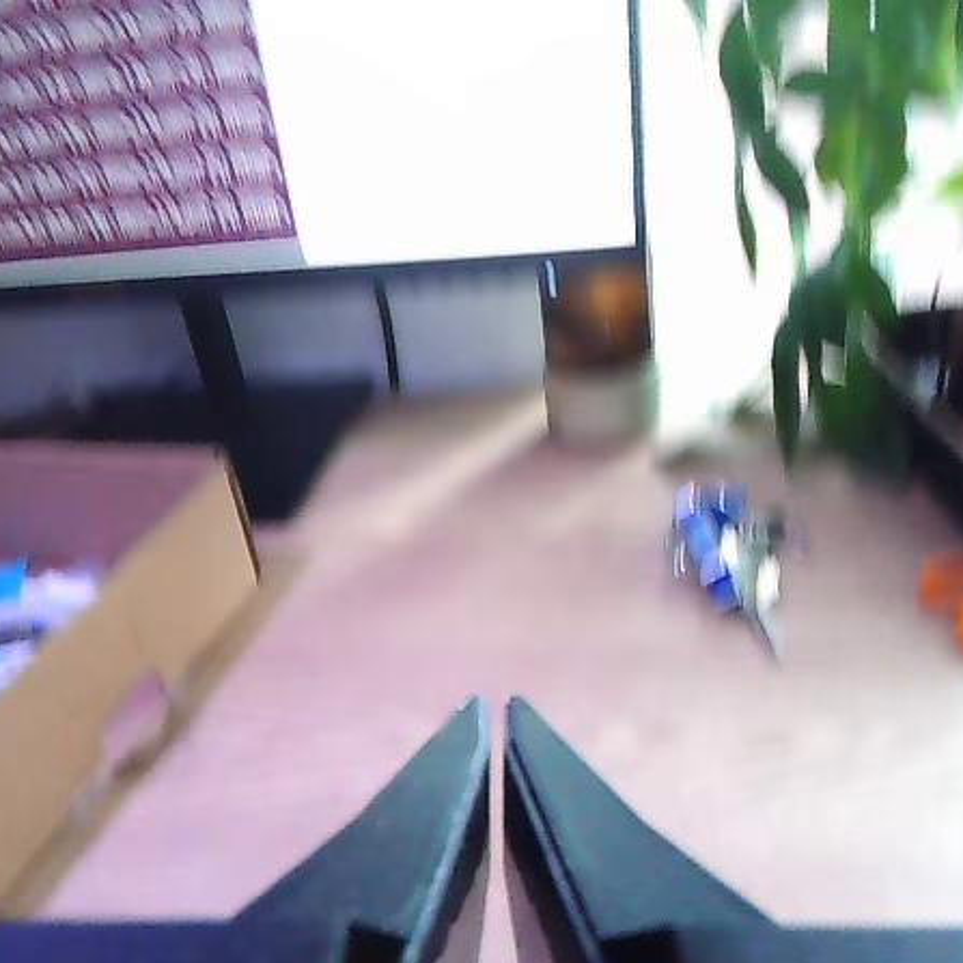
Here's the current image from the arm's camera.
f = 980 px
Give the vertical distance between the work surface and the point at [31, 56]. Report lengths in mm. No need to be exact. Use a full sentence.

Relative to the work surface, the height of the point at [31, 56] is 225 mm.

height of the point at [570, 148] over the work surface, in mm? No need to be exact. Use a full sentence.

The point at [570, 148] is 167 mm above the work surface.

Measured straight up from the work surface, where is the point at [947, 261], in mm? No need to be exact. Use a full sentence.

Measured up from the work surface, the point at [947, 261] is at 92 mm.

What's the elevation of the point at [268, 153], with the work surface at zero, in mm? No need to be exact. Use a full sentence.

The point at [268, 153] is 175 mm above the work surface.

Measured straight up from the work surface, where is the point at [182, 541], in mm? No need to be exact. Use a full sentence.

The point at [182, 541] is 53 mm above the work surface.

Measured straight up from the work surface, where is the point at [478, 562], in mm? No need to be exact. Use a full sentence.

Measured up from the work surface, the point at [478, 562] is at 0 mm.

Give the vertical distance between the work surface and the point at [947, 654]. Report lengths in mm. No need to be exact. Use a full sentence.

Relative to the work surface, the height of the point at [947, 654] is 0 mm.

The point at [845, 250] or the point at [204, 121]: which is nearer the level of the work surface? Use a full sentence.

The one that's lower is the point at [845, 250].

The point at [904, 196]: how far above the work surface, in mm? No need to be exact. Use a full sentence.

Measured up from the work surface, the point at [904, 196] is at 136 mm.

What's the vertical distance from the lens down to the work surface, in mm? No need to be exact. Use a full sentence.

The lens's height over the work surface is 255 mm.

